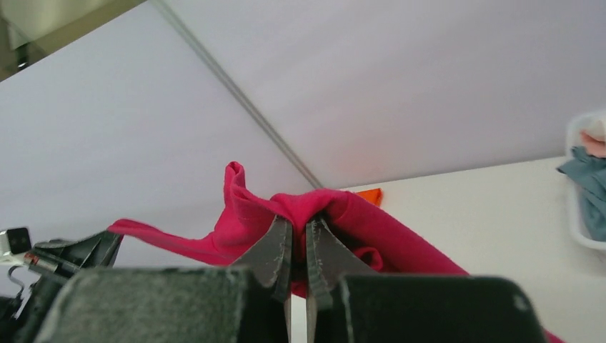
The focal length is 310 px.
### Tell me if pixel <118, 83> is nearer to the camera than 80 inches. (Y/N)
Y

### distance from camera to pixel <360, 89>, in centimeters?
84.7 centimeters

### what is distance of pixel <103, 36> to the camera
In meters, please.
0.801 meters

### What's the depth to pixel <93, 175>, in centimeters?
76.9 centimeters

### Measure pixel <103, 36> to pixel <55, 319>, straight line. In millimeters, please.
980 millimeters

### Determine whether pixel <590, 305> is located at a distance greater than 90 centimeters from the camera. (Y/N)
N

